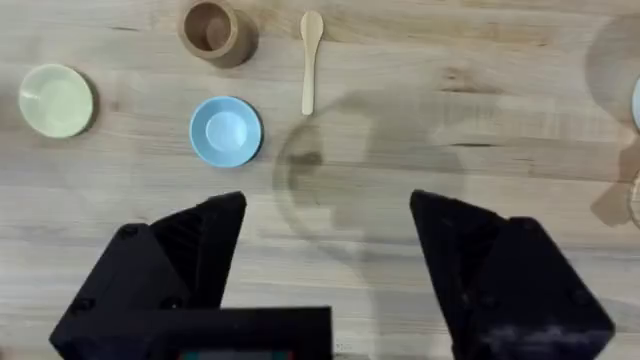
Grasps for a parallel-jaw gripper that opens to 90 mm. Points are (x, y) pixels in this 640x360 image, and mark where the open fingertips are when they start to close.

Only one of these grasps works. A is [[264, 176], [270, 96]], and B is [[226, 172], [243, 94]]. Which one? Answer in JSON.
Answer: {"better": "B", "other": "slips"}

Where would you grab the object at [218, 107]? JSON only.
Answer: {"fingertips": [[224, 92], [232, 172]]}

